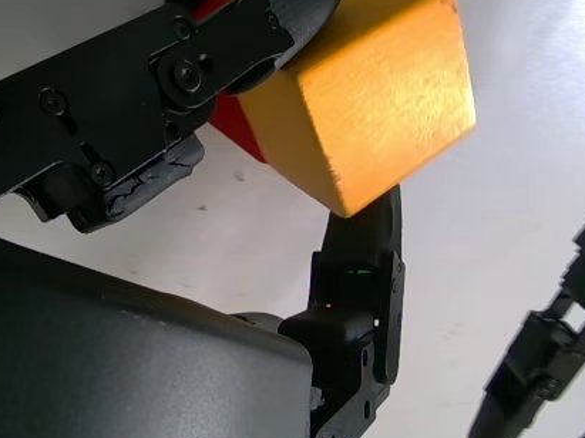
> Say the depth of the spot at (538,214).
The picture puts the spot at (538,214) at a depth of 332 mm.
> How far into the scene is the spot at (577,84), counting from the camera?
The z-distance from the camera to the spot at (577,84) is 277 mm.
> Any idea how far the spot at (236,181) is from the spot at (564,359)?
The spot at (236,181) and the spot at (564,359) are 170 mm apart.
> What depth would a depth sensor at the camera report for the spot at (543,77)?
As far as I can tell, the spot at (543,77) is 270 mm from the camera.
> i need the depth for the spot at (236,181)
Measured from the camera, the spot at (236,181) is 274 mm away.
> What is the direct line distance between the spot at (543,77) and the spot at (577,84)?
The spot at (577,84) lies at a distance from the spot at (543,77) of about 21 mm.
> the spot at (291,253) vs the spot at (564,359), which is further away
Seen from the camera, of the spot at (291,253) and the spot at (564,359) the further one is the spot at (291,253).
